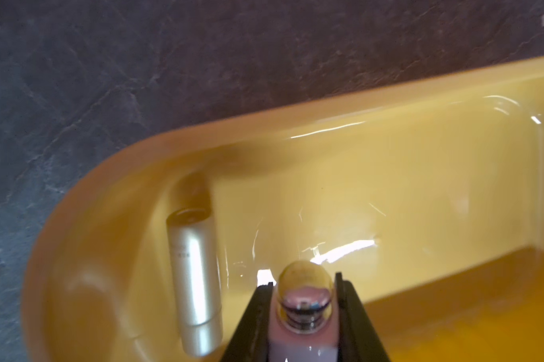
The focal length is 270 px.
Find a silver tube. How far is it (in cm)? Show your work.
Location: (191, 228)
Opposite edges: (188, 209), (205, 355)
Size in pixels = √((205 − 188)² + (355 − 209)²) = 147 px
Actual size ≈ 6.8 cm
Distance = focal length × actual size ÷ size in pixels = 270 × 6.8 ÷ 147 = 12.5 cm
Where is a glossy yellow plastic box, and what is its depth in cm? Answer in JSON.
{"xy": [487, 193], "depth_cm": 16.4}
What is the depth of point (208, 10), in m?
0.122
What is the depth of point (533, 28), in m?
0.153
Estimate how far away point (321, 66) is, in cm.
13.6
